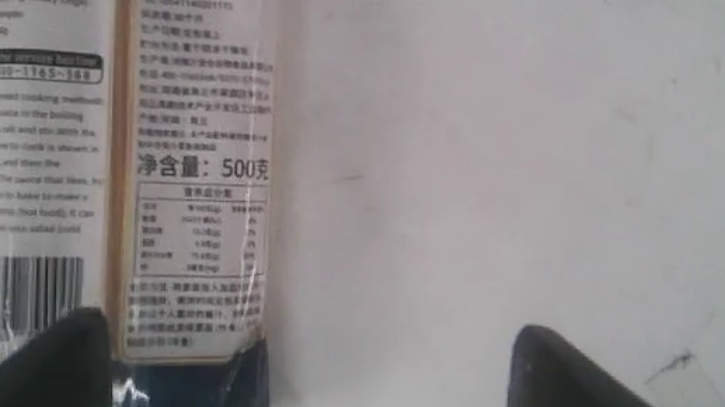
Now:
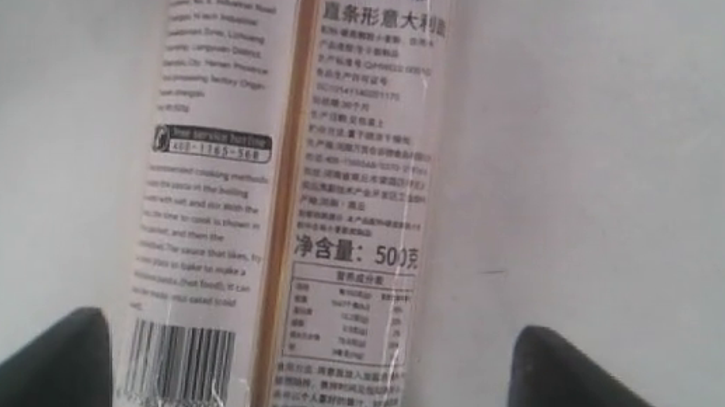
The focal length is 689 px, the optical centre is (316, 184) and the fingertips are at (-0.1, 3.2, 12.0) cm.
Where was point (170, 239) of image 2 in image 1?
[2, 169]
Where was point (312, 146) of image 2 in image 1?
[145, 63]
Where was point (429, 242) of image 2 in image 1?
[285, 154]
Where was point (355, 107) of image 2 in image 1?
[188, 19]
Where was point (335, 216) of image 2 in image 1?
[178, 133]
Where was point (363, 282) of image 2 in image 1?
[212, 196]
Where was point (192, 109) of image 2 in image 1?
[11, 30]
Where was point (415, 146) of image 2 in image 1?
[255, 56]
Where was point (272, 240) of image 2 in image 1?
[113, 162]
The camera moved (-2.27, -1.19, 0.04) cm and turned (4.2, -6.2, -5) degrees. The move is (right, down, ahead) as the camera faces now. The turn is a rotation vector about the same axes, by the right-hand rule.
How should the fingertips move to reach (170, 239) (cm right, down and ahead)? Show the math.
Match in image 1: (2, 169)
Lens distortion: small
Corrected for the turn = (2, 169) rotated by (-4.2, 6.2, 5) degrees = (88, 196)
Shift in x = 88 - 170 = -82 px
Pixels from centre = 88 - 316 = -228 px
Depth = (focal length * move right - pixels from centre * move ahead) / shift = (689 * (-2.27) - (-228) * 0.04) / (-82) = (-1564.03 - (-9.12)) / (-82) = -1554.91 / (-82) = 19.0 cm
Right of the camera = (x - centre x) * depth / focal length = (170 - 316) * 19.0 / 689 = -4.0 cm
Down from the camera = (y - centre y) * depth / focal length = (239 - 184) * 19.0 / 689 = 1.5 cm
From the fingertips = (right, down, depth) - fingertips = (-4.0, 1.5, 19.0) - (-0.1, 3.2, 12.0) = (-3.9, -1.7, 7.0) cm
Would closing now pinch that exact spot? no
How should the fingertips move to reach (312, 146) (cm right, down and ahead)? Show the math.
Match in image 1: (145, 63)
Lens distortion: small
Corrected for the turn = (145, 63) rotated by (-4.2, 6.2, 5) degrees = (232, 106)
Shift in x = 232 - 312 = -80 px
Pixels from centre = 232 - 316 = -84 px
Depth = (focal length * move right - pixels from centre * move ahead) / shift = (689 * (-2.27) - (-84) * 0.04) / (-80) = (-1564.03 - (-3.36)) / (-80) = -1560.67 / (-80) = 19.5 cm
Right of the camera = (x - centre x) * depth / focal length = (312 - 316) * 19.5 / 689 = -0.1 cm
Down from the camera = (y - centre y) * depth / focal length = (146 - 184) * 19.5 / 689 = -1.1 cm
From the fingertips = (right, down, depth) - fingertips = (-0.1, -1.1, 19.5) - (-0.1, 3.2, 12.0) = (0.0, -4.3, 7.5) cm
Would closing now pinch that exact spot? no
